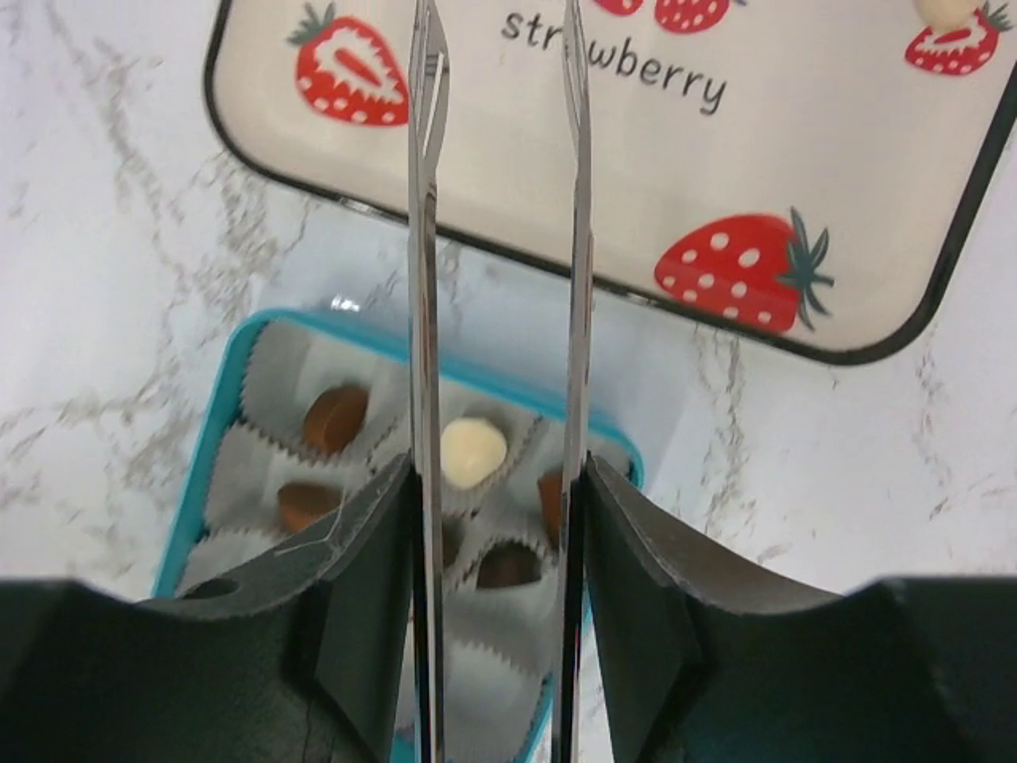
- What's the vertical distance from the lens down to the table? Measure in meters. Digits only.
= 0.309
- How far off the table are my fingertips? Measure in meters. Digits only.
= 0.164
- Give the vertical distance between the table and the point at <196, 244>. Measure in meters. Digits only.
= 0.000
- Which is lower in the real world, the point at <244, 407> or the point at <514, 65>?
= point at <514, 65>
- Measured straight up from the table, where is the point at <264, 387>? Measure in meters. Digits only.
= 0.019
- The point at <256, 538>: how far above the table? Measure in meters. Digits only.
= 0.027
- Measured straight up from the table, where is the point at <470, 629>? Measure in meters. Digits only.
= 0.020
